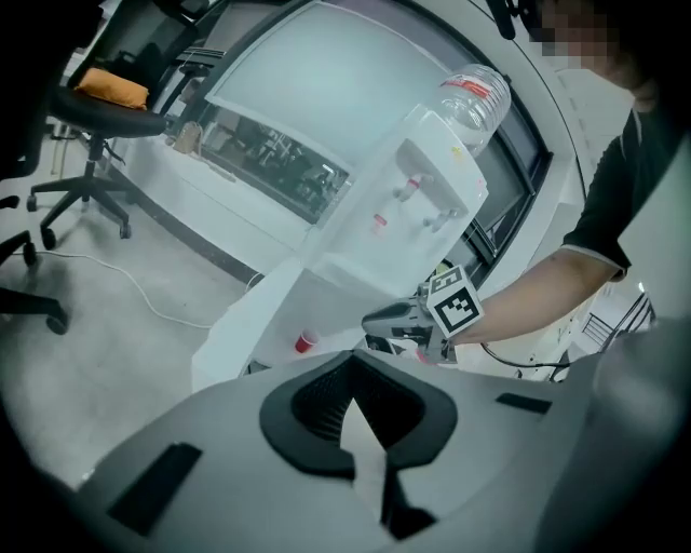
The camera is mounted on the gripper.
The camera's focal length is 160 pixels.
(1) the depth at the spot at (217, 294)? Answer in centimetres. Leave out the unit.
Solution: 59.8
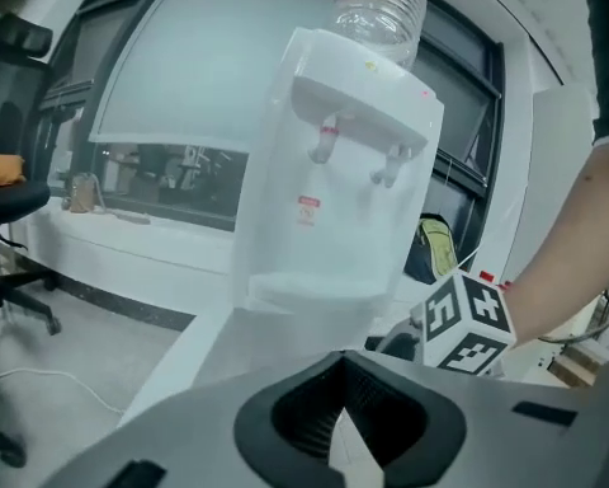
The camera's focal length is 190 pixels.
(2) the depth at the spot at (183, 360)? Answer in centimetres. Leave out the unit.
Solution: 16.5
